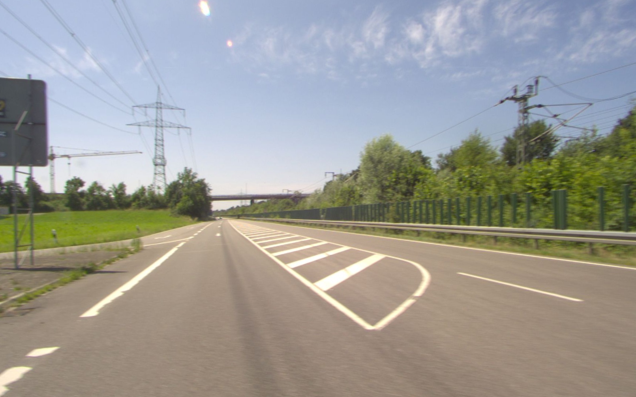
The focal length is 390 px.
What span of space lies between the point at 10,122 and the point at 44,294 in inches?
273

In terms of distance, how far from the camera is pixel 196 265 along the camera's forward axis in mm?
11784

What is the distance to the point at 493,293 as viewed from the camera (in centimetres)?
660

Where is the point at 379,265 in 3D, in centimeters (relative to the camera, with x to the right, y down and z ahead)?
(169, 177, 1055)

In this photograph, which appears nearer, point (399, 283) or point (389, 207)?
point (399, 283)

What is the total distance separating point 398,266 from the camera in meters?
10.2

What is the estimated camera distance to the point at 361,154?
1272 inches

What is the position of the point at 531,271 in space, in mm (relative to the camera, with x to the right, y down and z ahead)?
(4975, 1625, 8915)

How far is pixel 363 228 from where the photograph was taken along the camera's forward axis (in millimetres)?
28420

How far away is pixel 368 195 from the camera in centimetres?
3412

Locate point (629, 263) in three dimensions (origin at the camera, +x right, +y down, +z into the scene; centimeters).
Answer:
(770, 154, 946)

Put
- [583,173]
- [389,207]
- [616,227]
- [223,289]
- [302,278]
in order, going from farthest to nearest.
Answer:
[389,207]
[583,173]
[616,227]
[302,278]
[223,289]

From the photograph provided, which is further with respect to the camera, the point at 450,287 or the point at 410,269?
the point at 410,269

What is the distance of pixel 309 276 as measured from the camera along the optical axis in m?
9.24

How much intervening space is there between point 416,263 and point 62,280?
885cm

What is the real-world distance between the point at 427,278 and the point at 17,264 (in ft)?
38.7

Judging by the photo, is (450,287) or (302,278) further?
(302,278)

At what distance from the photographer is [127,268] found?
37.5 feet

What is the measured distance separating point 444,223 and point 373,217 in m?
6.50

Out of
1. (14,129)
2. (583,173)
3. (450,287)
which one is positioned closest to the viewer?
(450,287)

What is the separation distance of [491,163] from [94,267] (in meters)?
19.3

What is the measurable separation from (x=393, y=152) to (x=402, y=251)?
58.2ft

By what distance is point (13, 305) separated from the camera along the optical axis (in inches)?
267
